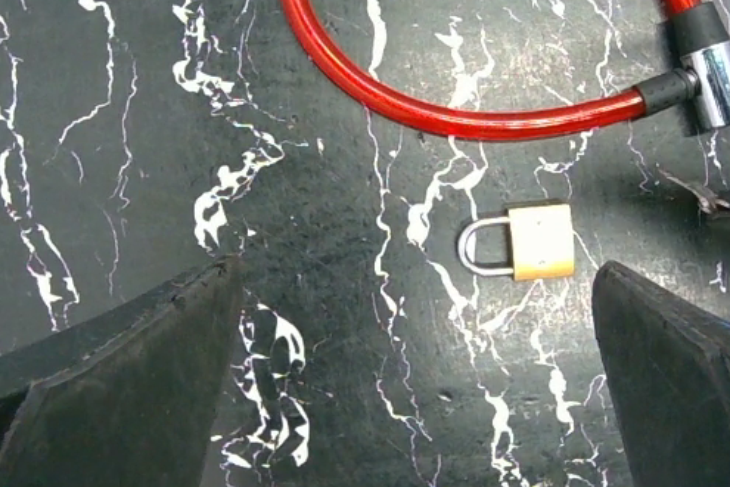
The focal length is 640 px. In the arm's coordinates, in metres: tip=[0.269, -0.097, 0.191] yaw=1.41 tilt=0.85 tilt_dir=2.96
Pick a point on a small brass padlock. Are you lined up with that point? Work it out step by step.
Small brass padlock: pixel (539, 223)
Where the gripper would land if it went straight down: (408, 223)
Offset right in the image ~ 0.065 m
Offset up in the image ~ 0.000 m
Image right, in the arm's axes = (cos(yaw), sin(yaw)) = (cos(1.41), sin(1.41)) = (0.160, 0.987)
Image up, in the arm's axes = (-sin(yaw), cos(yaw)) = (-0.987, 0.160)
Move = offset right * image right + offset up * image up = 0.065 * (0.160, 0.987) + 0.000 * (-0.987, 0.160) = (0.010, 0.064) m
Target = tip + move = (0.269, -0.097) + (0.010, 0.064) = (0.279, -0.033) m
Length of the move = sqrt(0.010**2 + 0.064**2) = 0.065 m
Lined up (within 0.02 m)? 0.065 >= 0.02, so no
